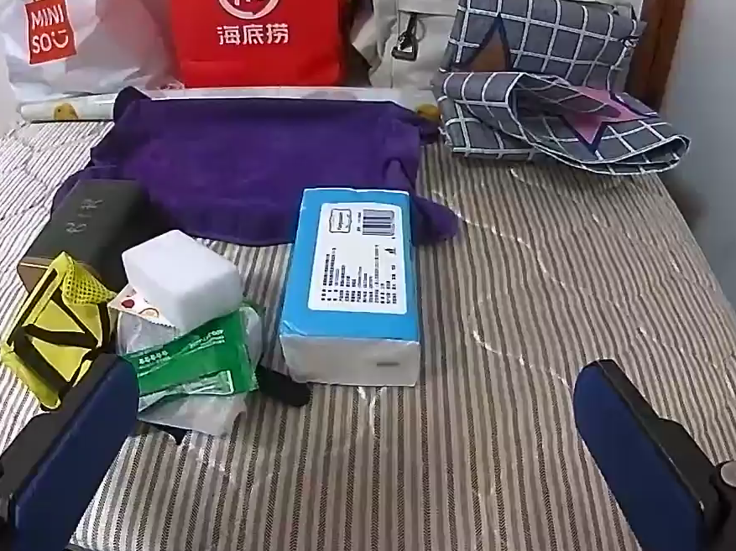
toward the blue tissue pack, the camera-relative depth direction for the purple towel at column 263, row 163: closer
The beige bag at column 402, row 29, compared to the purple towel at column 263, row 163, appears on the right side in the image.
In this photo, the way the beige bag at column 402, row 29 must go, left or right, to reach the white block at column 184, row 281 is left.
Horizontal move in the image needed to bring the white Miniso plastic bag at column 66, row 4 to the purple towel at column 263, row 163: right.
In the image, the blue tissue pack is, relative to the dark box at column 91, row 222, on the right.
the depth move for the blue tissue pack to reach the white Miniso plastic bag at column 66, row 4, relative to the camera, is farther
